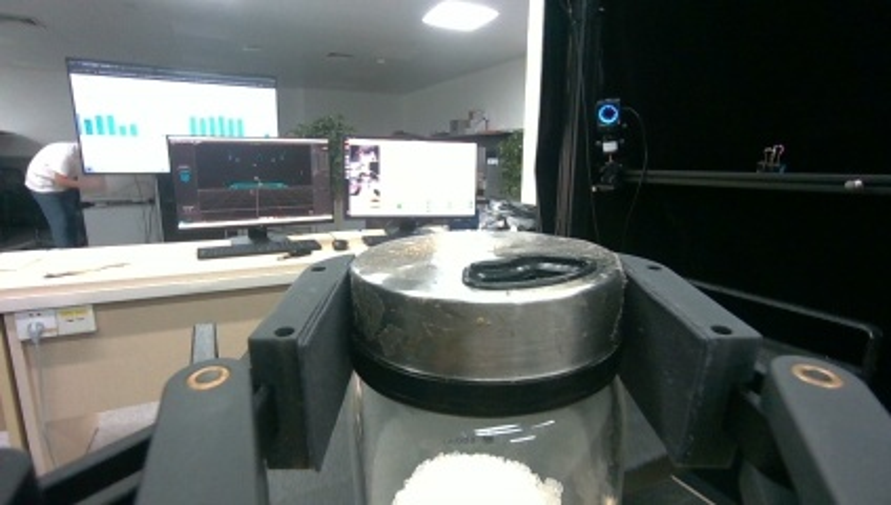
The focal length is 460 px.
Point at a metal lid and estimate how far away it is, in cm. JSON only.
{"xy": [486, 306], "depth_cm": 7.2}
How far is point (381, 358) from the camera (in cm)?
8.1
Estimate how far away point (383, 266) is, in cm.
9.1
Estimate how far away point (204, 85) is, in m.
3.508
